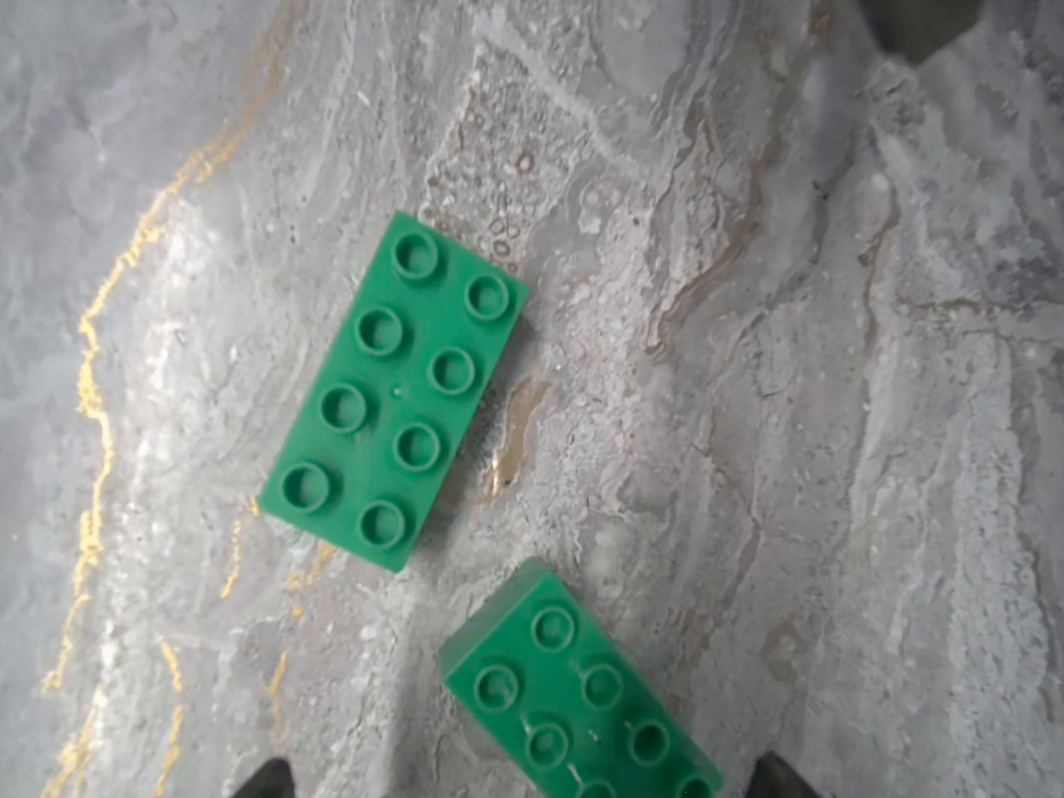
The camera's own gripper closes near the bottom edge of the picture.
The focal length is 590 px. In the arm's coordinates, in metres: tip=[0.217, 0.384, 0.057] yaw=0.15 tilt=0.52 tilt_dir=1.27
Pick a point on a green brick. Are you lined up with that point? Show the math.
Green brick: pixel (539, 676)
Spot straight below the gripper: (496, 711)
Gap right in the picture ~ 0.009 m
Gap up in the picture ~ 0.007 m
Picture right, in the arm's axes = (cos(yaw), sin(yaw)) = (cos(0.15), sin(0.15)) = (0.989, 0.149)
Picture up, in the arm's axes = (-sin(yaw), cos(yaw)) = (-0.149, 0.989)
Move = gap right * picture right + gap up * picture up = 0.009 * (0.989, 0.149) + 0.007 * (-0.149, 0.989) = (0.008, 0.008) m
Goal = tip + move = (0.217, 0.384) + (0.008, 0.008) = (0.225, 0.392) m
Distance to move = sqrt(0.008**2 + 0.008**2) = 0.011 m
Lined up (within 0.02 m)? 0.011 < 0.02, so yes
